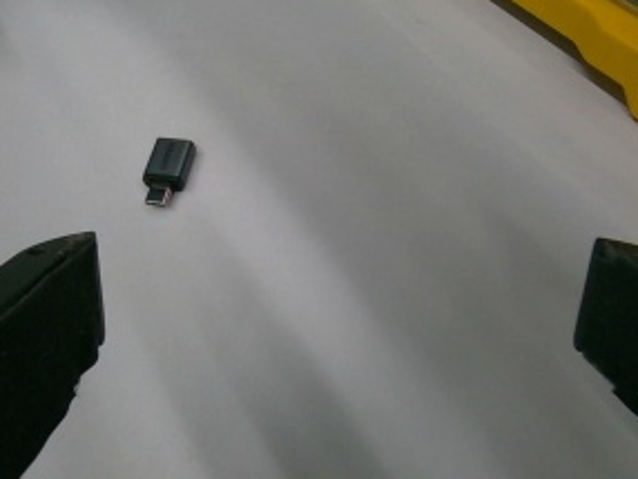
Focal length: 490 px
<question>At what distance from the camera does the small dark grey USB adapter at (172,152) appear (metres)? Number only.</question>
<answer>0.177</answer>
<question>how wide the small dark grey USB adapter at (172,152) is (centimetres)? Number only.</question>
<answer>1.4</answer>
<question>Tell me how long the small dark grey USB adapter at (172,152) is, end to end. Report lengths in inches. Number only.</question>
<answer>1.0</answer>
